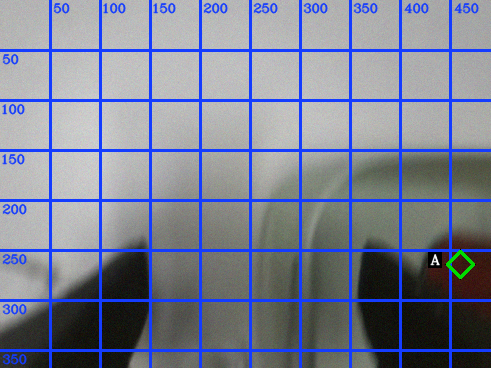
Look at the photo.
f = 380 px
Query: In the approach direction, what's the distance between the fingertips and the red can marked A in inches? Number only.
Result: 3.8
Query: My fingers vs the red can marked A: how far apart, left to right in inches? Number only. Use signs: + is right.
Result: 5.0
